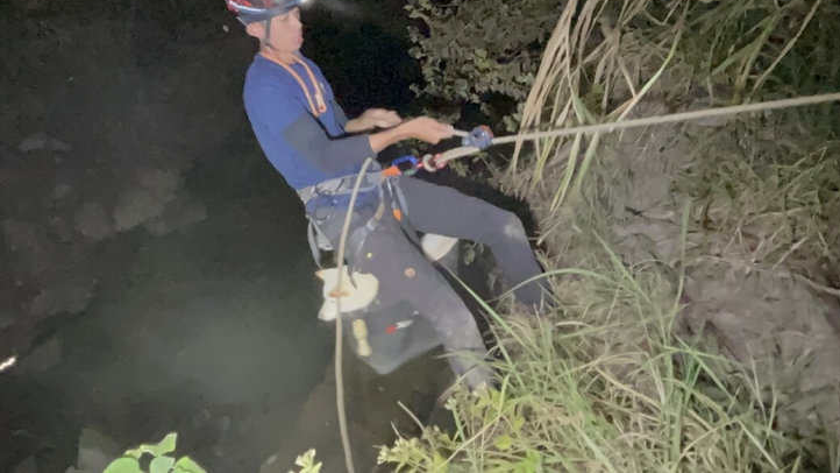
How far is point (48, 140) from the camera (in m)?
4.043
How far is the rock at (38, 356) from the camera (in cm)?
317.8
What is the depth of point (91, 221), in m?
3.749
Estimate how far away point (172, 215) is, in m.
3.785
